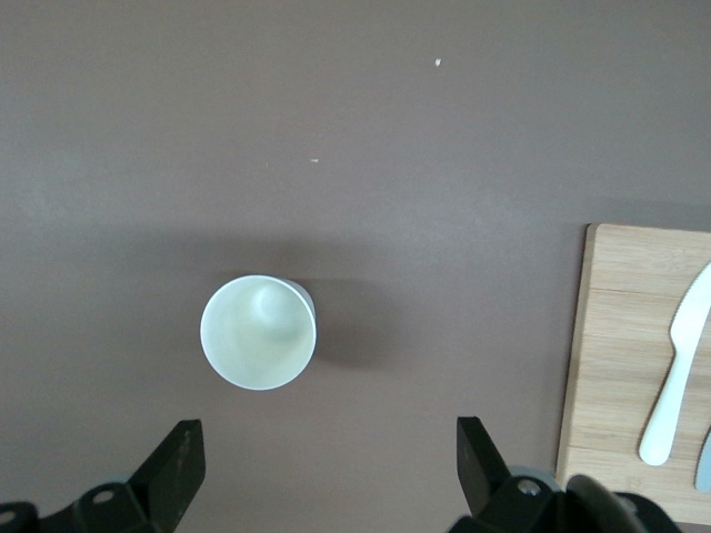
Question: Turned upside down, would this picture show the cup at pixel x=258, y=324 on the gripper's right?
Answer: yes

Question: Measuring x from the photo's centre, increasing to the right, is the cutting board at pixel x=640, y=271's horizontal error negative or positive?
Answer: positive

